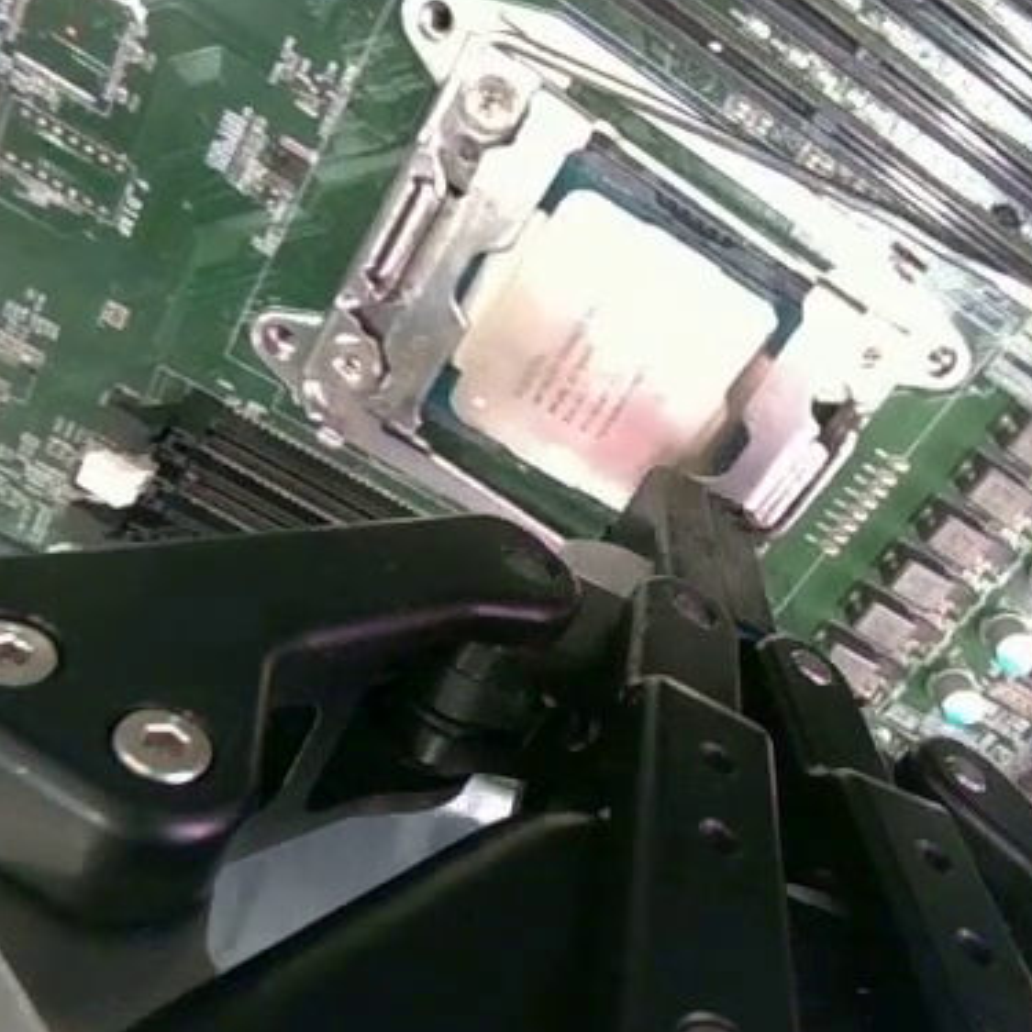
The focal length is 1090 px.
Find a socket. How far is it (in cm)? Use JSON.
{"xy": [452, 169], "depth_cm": 16.5}
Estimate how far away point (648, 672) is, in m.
0.10
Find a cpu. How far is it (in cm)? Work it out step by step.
Position in the image: (606, 350)
Edges: (530, 464), (673, 239)
Span in the image = √((673 - 530)² + (464 - 239)²) = 267 px
Real span ≈ 4.3 cm
Depth = focal length · real span / span in the image = 1090 · 4.3 / 267 = 17.6 cm
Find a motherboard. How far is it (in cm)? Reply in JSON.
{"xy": [37, 185], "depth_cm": 17.2}
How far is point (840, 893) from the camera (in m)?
0.10
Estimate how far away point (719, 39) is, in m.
0.16
